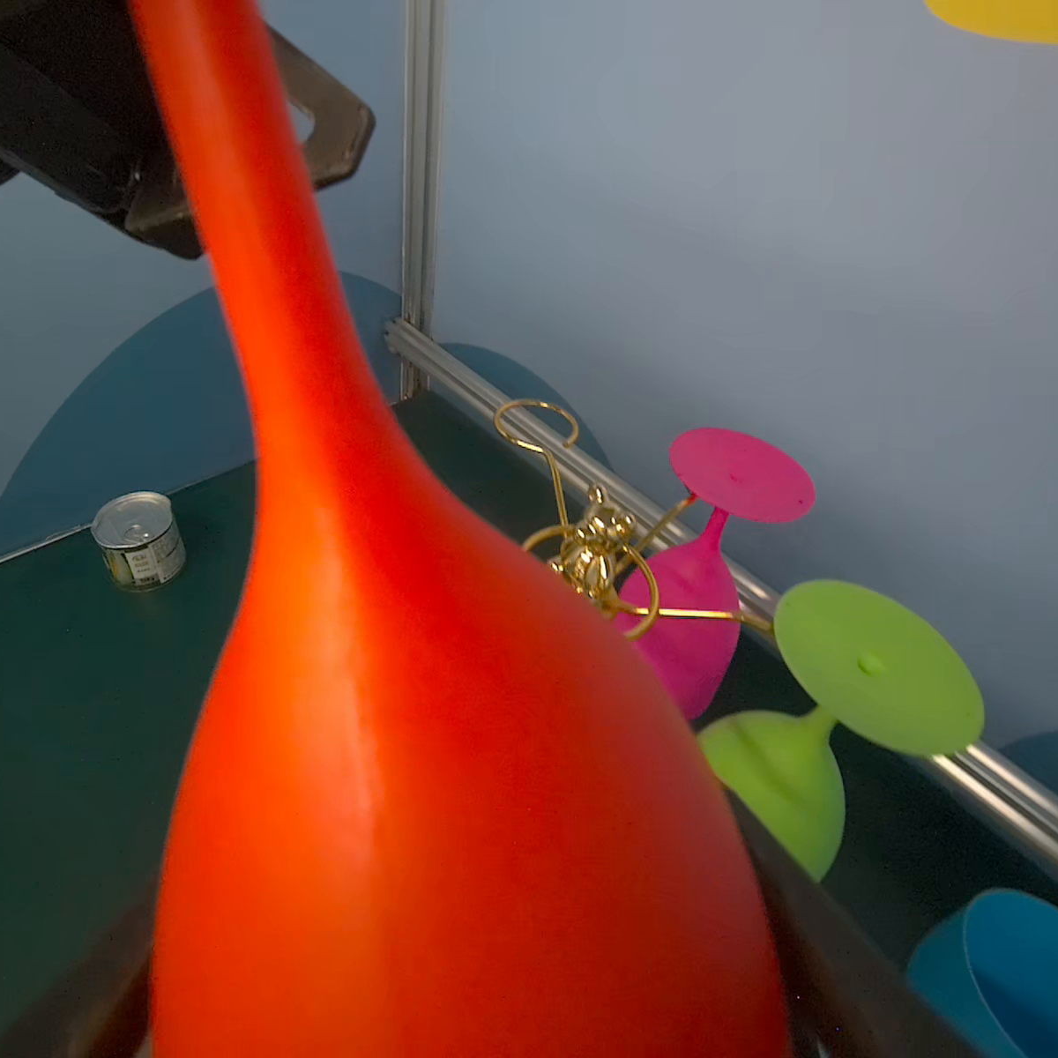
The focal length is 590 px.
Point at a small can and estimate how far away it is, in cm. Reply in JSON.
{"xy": [134, 531], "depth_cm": 58.9}
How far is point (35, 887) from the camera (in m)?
0.419
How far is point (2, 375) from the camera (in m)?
0.604
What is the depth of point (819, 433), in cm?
51.4
